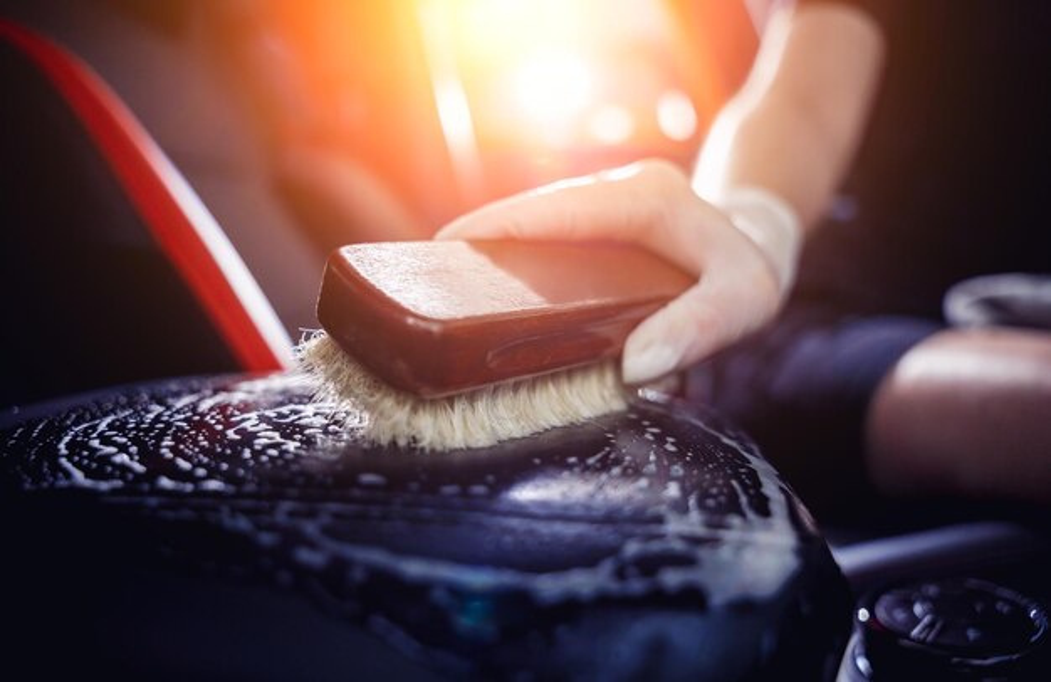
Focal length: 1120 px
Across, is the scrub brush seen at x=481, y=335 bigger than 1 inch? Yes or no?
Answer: yes
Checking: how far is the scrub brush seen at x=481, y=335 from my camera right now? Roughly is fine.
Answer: approximately 13 inches
